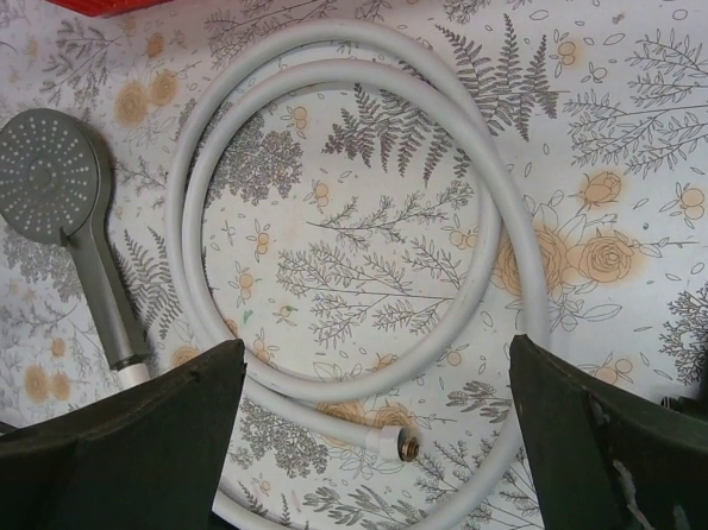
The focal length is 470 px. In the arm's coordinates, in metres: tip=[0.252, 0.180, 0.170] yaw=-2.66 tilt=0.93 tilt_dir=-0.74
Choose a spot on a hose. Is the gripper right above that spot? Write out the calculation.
Hose: pixel (443, 98)
Going straight down, the gripper lands at: (483, 316)
Error right in the image: about -0.020 m
Error up in the image: about 0.131 m
Image right, in the arm's axes = (cos(yaw), sin(yaw)) = (cos(-2.66), sin(-2.66)) = (-0.886, -0.463)
Image up, in the arm's axes = (-sin(yaw), cos(yaw)) = (0.463, -0.886)
Move = error right * image right + error up * image up = -0.020 * (-0.886, -0.463) + 0.131 * (0.463, -0.886) = (0.078, -0.107) m
Target = tip + move = (0.252, 0.180) + (0.078, -0.107) = (0.330, 0.073) m
Distance to move = sqrt(0.078^2 + (-0.107)^2) = 0.132 m
Lined up (within 0.02 m)? 0.132 >= 0.02, so no
